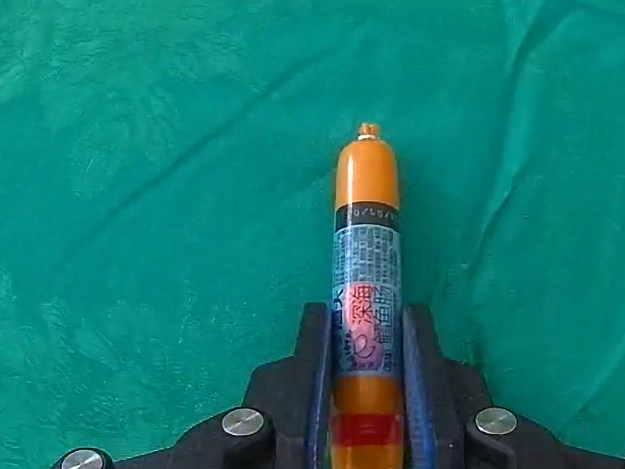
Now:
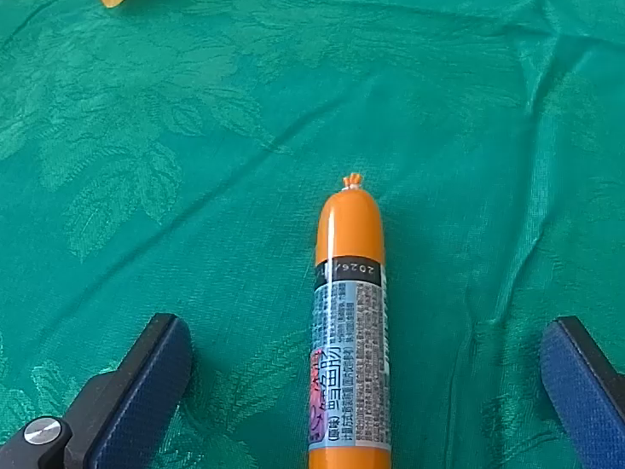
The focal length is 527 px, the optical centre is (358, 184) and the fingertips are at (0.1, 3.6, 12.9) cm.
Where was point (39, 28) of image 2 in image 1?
out of view
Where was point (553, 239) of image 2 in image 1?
[524, 193]
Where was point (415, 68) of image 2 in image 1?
[403, 21]
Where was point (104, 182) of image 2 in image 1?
[104, 125]
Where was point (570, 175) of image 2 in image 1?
[543, 133]
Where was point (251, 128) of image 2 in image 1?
[245, 74]
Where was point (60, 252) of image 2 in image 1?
[63, 194]
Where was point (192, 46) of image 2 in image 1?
out of view
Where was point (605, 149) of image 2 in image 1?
[579, 111]
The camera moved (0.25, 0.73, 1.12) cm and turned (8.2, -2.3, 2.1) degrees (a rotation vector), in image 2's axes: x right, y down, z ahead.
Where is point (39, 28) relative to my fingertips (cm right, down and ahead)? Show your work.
Match in image 1: out of view, so can't triangulate
Depth ≈ 21.3 cm
Right of the camera ≈ -15.4 cm
Down from the camera ≈ -7.5 cm
From the fingertips = (right, down, depth) - fingertips = (-15.4, -7.5, 21.3) - (0.1, 3.6, 12.9) = (-15.5, -11.1, 8.4) cm
Would the fingertips close on that exact spot? no
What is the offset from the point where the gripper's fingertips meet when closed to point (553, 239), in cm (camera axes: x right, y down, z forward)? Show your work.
Match in image 1: (524, 193)
Lens distortion: too large to triangulate
Depth ≈ 13.7 cm
Right of the camera ≈ 5.4 cm
Down from the camera ≈ 1.5 cm
From the fingertips = (right, down, depth) - fingertips = (5.4, 1.5, 13.7) - (0.1, 3.6, 12.9) = (5.3, -2.1, 0.8) cm
Would the fingertips close on that exact spot? no
